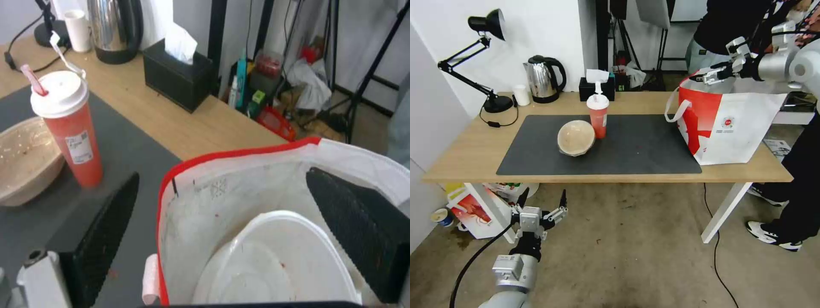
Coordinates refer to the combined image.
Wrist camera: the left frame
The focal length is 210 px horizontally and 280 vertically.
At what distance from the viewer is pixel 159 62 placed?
646 millimetres

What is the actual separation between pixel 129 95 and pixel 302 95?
157.3 centimetres

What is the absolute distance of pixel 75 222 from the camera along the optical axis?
7.8 cm

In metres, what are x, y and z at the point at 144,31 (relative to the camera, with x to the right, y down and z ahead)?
(-0.244, -0.363, 0.806)

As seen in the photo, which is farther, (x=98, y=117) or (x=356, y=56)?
(x=356, y=56)

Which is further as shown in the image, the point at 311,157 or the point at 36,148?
the point at 36,148

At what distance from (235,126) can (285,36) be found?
3.918 feet

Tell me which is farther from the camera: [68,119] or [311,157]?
[68,119]

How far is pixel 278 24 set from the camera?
4.770 ft

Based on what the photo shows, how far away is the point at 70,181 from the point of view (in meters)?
0.485

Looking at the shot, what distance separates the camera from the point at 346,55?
8.190ft

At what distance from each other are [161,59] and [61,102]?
1.180 feet

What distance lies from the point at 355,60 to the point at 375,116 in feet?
1.968

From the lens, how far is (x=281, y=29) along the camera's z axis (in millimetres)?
1499

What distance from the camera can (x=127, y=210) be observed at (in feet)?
0.343

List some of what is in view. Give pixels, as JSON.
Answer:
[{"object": "white plastic bowl", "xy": [277, 265]}]

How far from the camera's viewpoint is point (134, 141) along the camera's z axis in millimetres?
580

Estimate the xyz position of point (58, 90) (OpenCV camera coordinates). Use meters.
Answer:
(-0.259, -0.084, 0.359)
